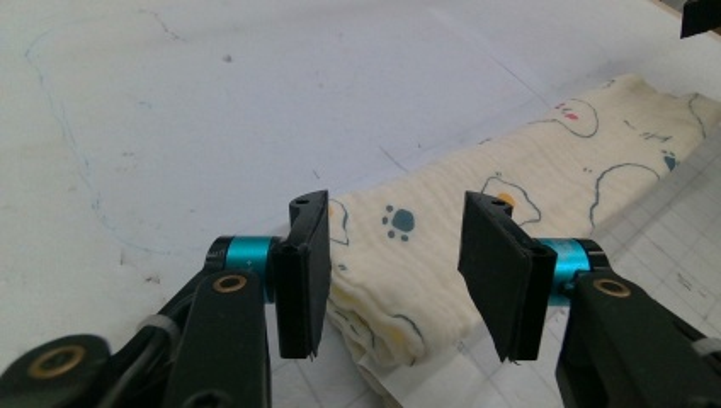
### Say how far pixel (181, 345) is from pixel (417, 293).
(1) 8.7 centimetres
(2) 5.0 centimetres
(1) 8.7 centimetres

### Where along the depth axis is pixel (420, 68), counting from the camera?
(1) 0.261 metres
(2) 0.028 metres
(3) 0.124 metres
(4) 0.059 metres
(1) 0.261 metres

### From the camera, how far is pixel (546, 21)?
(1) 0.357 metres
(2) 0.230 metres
(1) 0.357 metres

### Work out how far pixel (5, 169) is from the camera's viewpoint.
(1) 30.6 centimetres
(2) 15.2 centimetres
(2) 15.2 centimetres

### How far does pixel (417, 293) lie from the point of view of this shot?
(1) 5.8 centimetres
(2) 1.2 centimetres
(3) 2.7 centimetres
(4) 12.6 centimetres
(4) 12.6 centimetres

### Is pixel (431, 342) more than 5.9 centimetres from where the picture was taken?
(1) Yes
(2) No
(1) Yes

